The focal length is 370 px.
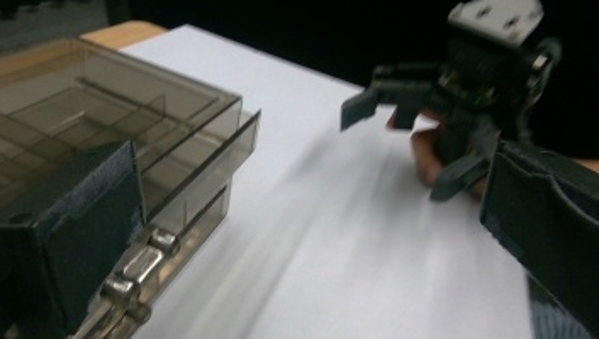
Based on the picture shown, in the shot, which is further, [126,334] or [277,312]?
[277,312]

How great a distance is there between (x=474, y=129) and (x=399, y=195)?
10.1 centimetres

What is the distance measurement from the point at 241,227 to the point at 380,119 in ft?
0.84

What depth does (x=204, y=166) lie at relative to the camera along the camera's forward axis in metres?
0.17

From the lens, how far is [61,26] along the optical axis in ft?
5.30

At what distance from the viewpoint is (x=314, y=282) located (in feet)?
0.85

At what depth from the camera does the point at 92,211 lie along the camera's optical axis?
6.9 centimetres

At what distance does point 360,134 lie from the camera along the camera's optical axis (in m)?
0.43

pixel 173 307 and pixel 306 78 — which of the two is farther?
pixel 306 78

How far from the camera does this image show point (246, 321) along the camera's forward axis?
0.23 meters

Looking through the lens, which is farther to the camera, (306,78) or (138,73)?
(306,78)

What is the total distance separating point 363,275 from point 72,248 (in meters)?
0.24

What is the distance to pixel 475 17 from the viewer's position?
0.27 m

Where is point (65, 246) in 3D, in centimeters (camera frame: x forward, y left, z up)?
(6.0, 3.9, -1.3)

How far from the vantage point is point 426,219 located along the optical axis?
0.34m

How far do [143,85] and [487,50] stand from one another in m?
0.24

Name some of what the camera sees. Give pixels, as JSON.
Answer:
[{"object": "metal handles", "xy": [138, 265]}]

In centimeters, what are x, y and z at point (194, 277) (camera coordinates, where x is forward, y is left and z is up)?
(24.0, 6.9, -7.1)
